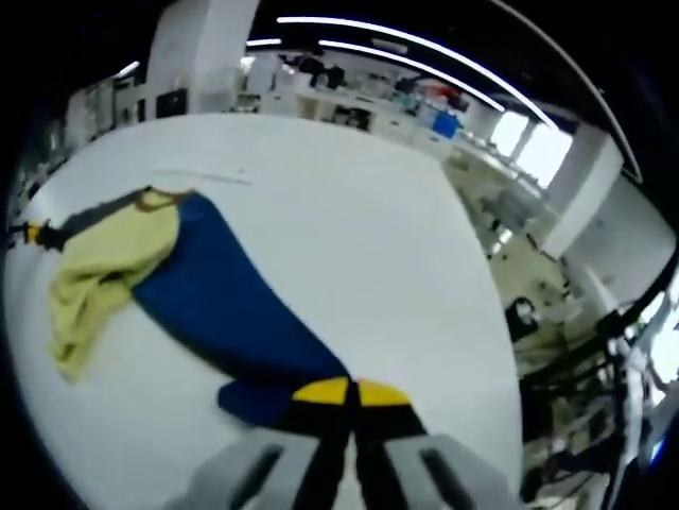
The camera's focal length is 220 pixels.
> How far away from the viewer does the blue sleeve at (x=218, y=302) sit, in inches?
Roughly 7 inches.
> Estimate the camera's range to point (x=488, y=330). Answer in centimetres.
I'd estimate 25 centimetres.
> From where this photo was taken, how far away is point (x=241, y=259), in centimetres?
23 centimetres.
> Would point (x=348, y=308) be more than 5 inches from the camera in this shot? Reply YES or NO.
YES
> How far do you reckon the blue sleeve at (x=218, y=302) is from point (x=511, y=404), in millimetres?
Straight line: 357 millimetres.
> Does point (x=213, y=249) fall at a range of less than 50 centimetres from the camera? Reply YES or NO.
YES
